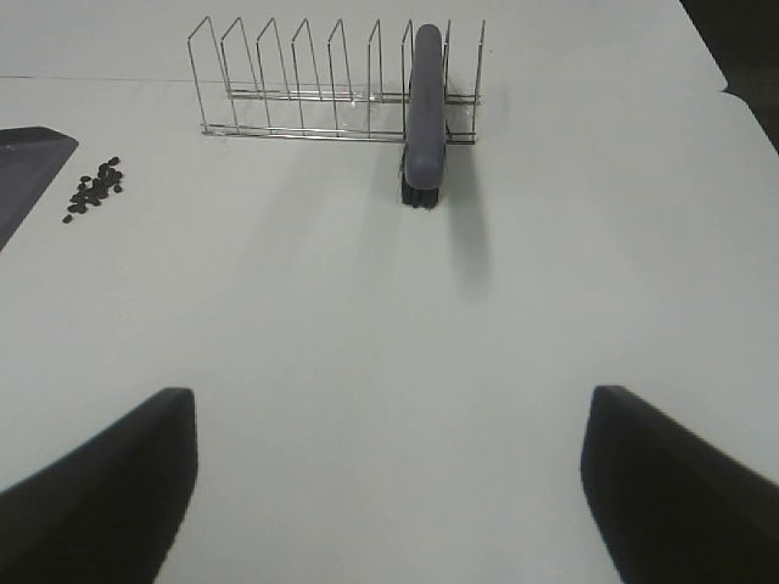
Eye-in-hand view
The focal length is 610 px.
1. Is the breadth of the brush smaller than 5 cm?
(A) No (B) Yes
(B)
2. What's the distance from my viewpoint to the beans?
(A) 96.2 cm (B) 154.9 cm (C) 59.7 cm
(C)
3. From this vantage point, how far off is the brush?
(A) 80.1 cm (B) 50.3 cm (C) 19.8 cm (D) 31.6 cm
(B)
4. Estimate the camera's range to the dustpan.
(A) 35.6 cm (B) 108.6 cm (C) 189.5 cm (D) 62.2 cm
(D)
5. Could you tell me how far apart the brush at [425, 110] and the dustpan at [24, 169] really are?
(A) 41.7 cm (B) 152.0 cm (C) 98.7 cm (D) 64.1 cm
(A)
